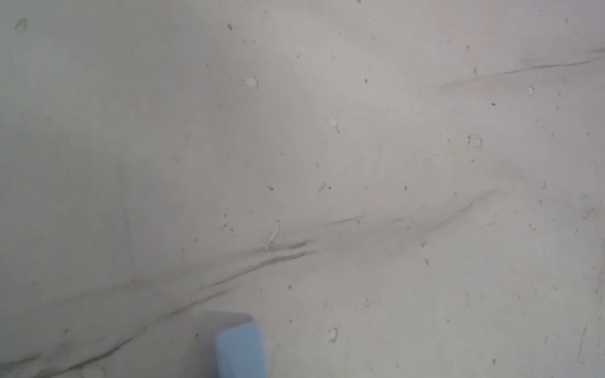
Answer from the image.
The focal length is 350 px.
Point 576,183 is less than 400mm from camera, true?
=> Yes.
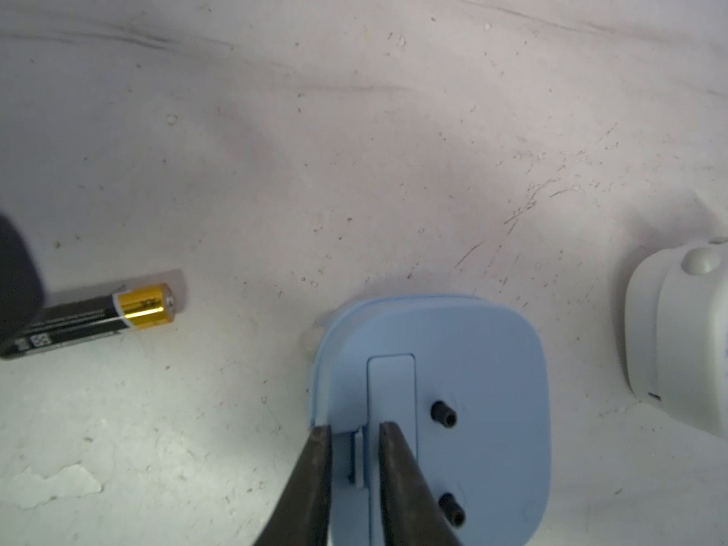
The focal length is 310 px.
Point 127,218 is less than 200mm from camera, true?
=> Yes.
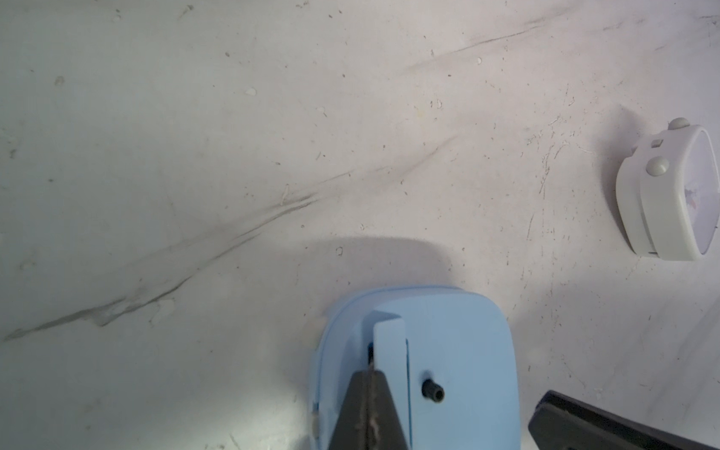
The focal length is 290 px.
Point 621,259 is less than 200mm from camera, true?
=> No.
